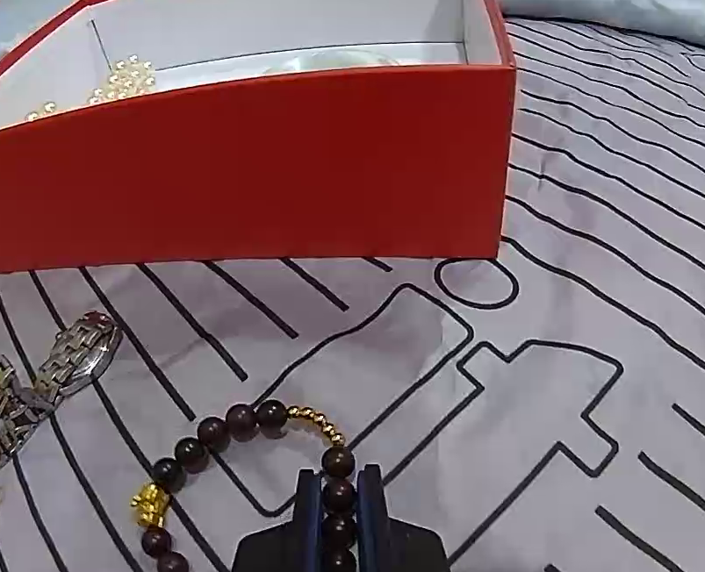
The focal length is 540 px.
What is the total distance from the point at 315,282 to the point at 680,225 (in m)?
0.128

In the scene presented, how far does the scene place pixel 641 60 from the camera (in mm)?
255

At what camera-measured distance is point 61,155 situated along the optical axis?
0.486 feet

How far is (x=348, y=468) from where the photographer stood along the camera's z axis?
4.86 inches

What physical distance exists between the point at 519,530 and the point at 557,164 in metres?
0.139

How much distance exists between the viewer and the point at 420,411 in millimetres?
134

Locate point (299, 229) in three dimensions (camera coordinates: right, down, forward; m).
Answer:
(-0.016, -0.018, 0.167)

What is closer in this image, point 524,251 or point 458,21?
point 524,251

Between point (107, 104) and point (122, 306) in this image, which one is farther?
point (122, 306)

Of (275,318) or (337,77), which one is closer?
(337,77)

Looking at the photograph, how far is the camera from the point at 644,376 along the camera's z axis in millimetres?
130

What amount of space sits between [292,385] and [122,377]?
0.055 meters

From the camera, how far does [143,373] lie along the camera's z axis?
0.504 ft

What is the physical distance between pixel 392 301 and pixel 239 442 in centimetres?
6.0

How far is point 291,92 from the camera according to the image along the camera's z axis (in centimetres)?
13.0

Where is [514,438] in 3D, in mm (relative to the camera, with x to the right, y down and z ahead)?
(40, 36, 125)

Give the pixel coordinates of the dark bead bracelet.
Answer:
(249, 468)

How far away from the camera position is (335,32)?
28.7 cm
